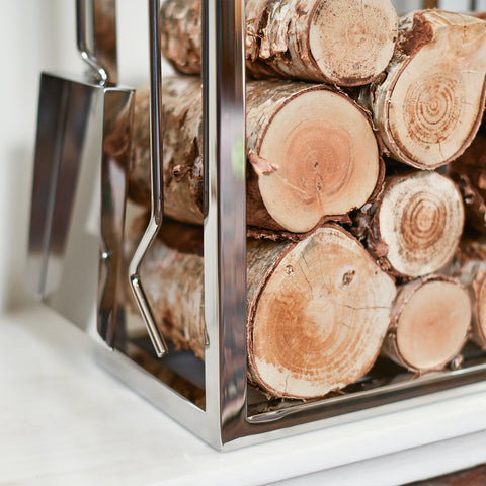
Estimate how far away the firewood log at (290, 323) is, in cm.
88.1
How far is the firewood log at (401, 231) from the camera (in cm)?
91.3
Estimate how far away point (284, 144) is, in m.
0.863
